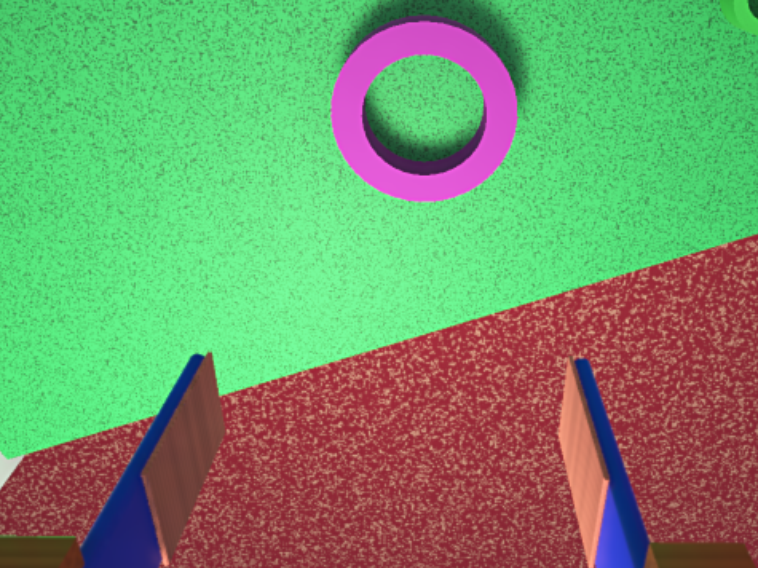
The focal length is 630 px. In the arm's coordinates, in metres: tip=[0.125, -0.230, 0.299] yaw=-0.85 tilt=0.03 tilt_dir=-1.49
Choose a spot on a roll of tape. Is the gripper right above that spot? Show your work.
Roll of tape: pixel (404, 169)
Where the gripper would land: (411, 85)
Gap right in the image: about -0.004 m
Gap up in the image: about -0.048 m
Image right, in the arm's axes = (cos(yaw), sin(yaw)) = (cos(-0.85), sin(-0.85)) = (0.660, -0.751)
Image up, in the arm's axes = (-sin(yaw), cos(yaw)) = (0.751, 0.660)
Move = gap right * image right + gap up * image up = -0.004 * (0.660, -0.751) + (-0.048) * (0.751, 0.660) = (-0.039, -0.029) m
Target = tip + move = (0.125, -0.230) + (-0.039, -0.029) = (0.086, -0.259) m
Distance to move = sqrt((-0.039)^2 + (-0.029)^2) = 0.049 m
Lined up (within 0.02 m)? 0.049 >= 0.02, so no
